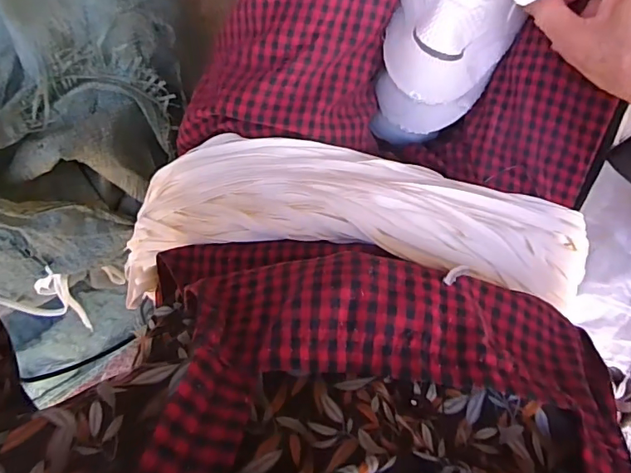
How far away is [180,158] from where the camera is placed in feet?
1.374

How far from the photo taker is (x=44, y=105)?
0.461 metres

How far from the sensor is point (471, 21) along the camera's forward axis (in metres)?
0.367

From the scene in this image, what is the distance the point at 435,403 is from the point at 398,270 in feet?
0.236

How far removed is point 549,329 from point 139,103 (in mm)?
411

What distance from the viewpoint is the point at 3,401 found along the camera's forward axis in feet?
0.660

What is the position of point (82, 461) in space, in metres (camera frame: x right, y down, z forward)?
(-0.082, 0.079, 0.170)

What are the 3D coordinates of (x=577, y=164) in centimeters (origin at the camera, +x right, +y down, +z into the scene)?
(20.8, -5.7, 38.3)

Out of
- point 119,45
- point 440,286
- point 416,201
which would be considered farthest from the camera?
point 119,45

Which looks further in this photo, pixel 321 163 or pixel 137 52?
pixel 137 52

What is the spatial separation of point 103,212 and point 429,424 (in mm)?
435

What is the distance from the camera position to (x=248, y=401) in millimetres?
209

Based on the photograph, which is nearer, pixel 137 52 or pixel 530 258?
pixel 530 258

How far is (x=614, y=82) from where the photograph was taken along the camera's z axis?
315mm

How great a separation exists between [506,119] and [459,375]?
246mm

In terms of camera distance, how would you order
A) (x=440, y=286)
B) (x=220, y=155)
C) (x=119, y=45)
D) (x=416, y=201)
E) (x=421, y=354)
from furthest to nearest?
(x=119, y=45)
(x=220, y=155)
(x=416, y=201)
(x=440, y=286)
(x=421, y=354)

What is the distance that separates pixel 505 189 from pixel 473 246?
0.078m

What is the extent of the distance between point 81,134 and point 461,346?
0.383m

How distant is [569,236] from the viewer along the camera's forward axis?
0.397 meters

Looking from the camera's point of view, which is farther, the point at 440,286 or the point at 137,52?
the point at 137,52

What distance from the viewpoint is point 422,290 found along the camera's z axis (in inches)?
10.29

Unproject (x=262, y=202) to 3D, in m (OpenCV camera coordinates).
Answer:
(-0.039, -0.025, 0.356)

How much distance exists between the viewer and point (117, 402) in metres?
0.195
